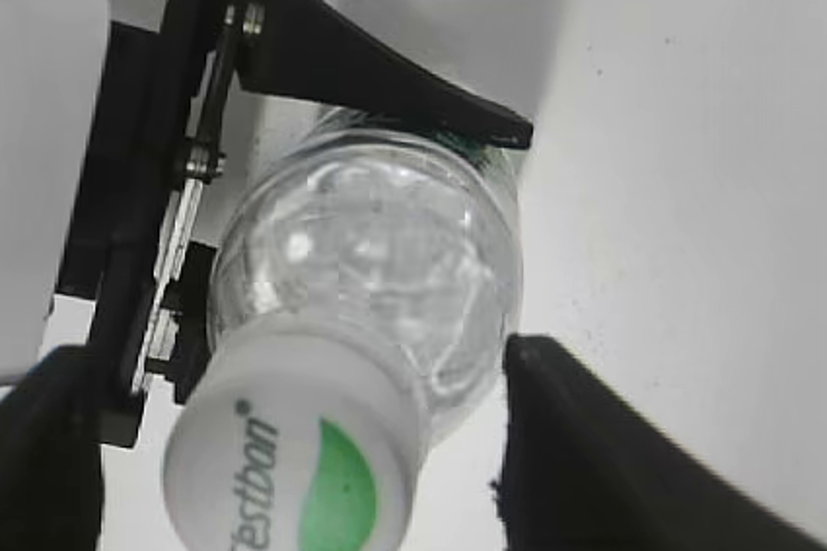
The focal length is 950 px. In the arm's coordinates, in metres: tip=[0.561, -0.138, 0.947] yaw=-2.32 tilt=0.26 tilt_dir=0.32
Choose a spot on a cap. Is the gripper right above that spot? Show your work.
Cap: pixel (290, 481)
Spot straight below the gripper: (302, 416)
Error right in the image ≈ 0.001 m
Error up in the image ≈ -0.004 m
Image right, in the arm's axes = (cos(yaw), sin(yaw)) = (cos(-2.32), sin(-2.32)) = (-0.681, -0.732)
Image up, in the arm's axes = (-sin(yaw), cos(yaw)) = (0.732, -0.681)
Move = error right · image right + error up · image up = 0.001 · (-0.681, -0.732) + (-0.004) · (0.732, -0.681) = (-0.004, 0.002) m
New position = tip + move = (0.561, -0.138) + (-0.004, 0.002) = (0.557, -0.136) m
Length of the move = √((-0.004)² + 0.002²) = 0.004 m
Lined up (within 0.02 m)? 0.004 < 0.02, so yes
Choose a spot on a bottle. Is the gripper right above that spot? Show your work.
Bottle: pixel (376, 261)
Spot straight below the gripper: (302, 416)
Error right in the image ≈ 0.003 m
Error up in the image ≈ 0.006 m
Image right, in the arm's axes = (cos(yaw), sin(yaw)) = (cos(-2.32), sin(-2.32)) = (-0.681, -0.732)
Image up, in the arm's axes = (-sin(yaw), cos(yaw)) = (0.732, -0.681)
Move = error right · image right + error up · image up = 0.003 · (-0.681, -0.732) + 0.006 · (0.732, -0.681) = (0.002, -0.006) m
New position = tip + move = (0.561, -0.138) + (0.002, -0.006) = (0.563, -0.144) m
Length of the move = √(0.002² + (-0.006)²) = 0.006 m
Lined up (within 0.02 m)? 0.006 < 0.02, so yes
